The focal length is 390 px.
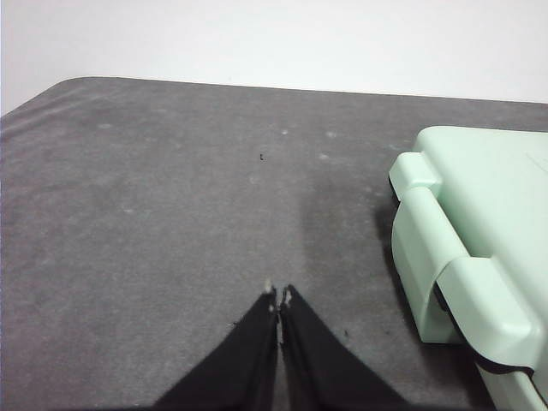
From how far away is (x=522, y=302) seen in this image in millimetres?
178

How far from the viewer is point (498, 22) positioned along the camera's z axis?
63.8 cm

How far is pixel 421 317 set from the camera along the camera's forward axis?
244 millimetres

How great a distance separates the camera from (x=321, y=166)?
45.1cm

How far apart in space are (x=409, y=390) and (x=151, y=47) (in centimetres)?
63.7

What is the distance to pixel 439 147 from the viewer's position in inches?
11.78

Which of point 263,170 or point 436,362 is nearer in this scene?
point 436,362

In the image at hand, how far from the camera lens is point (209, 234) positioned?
334mm

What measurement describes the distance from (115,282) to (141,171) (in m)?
0.165

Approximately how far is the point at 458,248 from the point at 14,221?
0.345 metres

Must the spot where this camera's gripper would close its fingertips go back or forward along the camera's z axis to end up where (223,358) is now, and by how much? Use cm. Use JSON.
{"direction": "back", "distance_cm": 4.3}

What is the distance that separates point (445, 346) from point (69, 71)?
708mm

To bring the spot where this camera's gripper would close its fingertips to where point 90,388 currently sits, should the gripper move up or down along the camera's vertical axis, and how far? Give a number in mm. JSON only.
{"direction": "down", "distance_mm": 71}

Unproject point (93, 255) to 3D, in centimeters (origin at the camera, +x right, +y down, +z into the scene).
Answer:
(-14.5, 3.8, 30.3)

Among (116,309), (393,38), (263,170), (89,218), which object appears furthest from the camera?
(393,38)

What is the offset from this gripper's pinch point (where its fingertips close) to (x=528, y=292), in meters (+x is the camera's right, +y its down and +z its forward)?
(0.113, 0.010, 0.057)

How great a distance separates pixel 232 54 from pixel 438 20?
343 mm

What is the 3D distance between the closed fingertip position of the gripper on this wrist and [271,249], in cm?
20.0

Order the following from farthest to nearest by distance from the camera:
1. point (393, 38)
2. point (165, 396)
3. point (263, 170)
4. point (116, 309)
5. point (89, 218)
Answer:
point (393, 38) > point (263, 170) > point (89, 218) > point (116, 309) > point (165, 396)

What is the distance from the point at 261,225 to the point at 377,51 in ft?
1.499

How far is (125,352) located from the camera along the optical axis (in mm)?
235

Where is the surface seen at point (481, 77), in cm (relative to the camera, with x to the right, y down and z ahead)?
(35.4, -22.7, 68.8)

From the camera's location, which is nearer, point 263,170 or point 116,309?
point 116,309

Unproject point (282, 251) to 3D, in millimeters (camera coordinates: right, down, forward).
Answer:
(2, 38, 322)

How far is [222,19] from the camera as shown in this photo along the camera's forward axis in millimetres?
632

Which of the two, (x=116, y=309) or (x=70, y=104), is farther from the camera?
(x=70, y=104)

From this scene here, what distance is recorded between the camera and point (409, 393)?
8.83 inches
